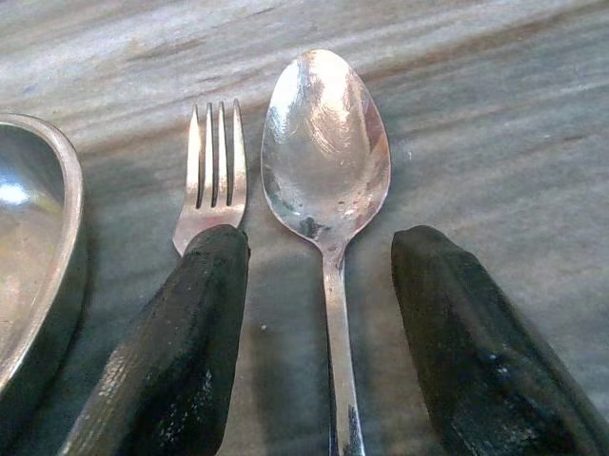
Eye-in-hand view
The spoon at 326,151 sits 5 in from the camera.
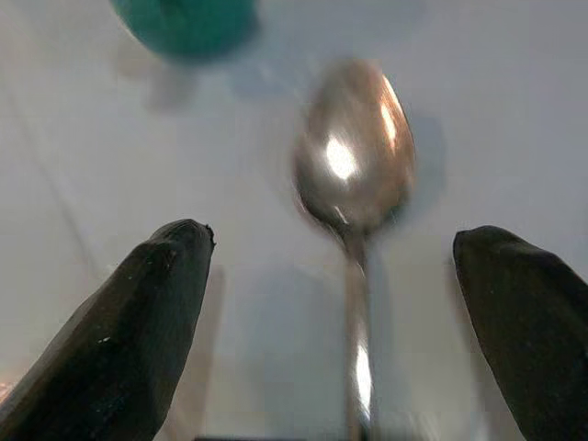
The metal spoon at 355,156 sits 5 in from the camera.
